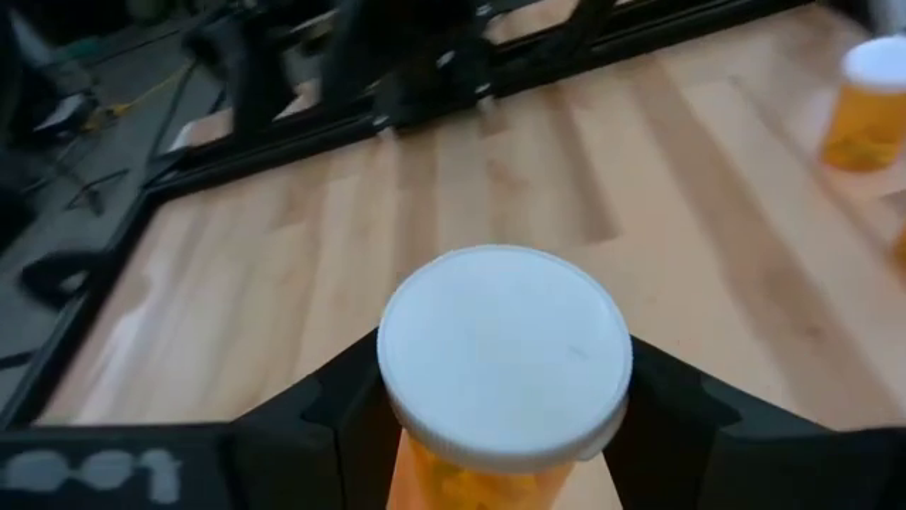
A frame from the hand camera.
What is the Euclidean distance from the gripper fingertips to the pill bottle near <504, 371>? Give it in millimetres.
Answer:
33 millimetres
